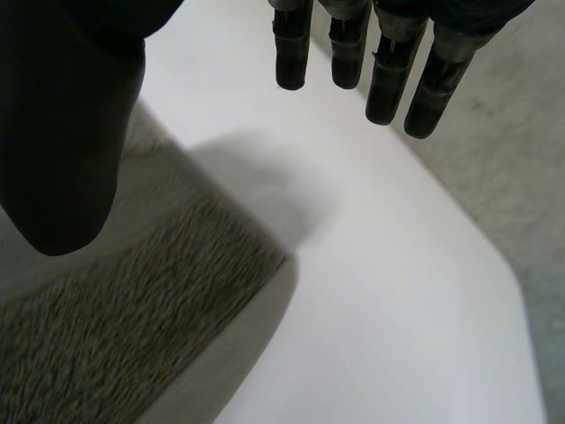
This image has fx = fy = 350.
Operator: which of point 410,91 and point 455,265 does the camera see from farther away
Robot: point 410,91
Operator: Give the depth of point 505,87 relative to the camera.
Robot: 0.444 metres
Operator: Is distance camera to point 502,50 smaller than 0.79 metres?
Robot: yes
